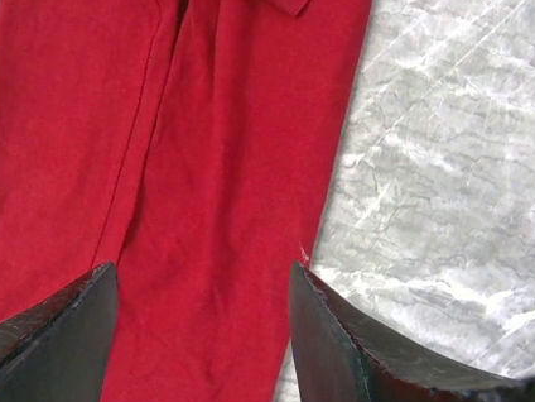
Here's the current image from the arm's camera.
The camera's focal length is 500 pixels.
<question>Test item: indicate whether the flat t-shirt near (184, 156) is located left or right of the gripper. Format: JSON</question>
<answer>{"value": "left"}</answer>
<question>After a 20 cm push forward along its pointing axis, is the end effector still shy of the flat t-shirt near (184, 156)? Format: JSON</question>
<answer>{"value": false}</answer>
